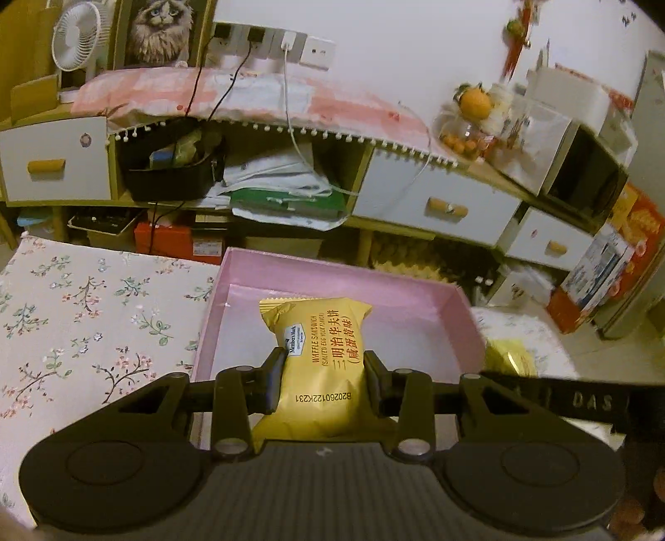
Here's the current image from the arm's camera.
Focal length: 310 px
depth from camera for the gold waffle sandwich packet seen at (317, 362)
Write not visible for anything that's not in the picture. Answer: 13 cm
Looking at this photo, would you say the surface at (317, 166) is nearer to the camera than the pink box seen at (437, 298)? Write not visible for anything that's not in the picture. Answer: no
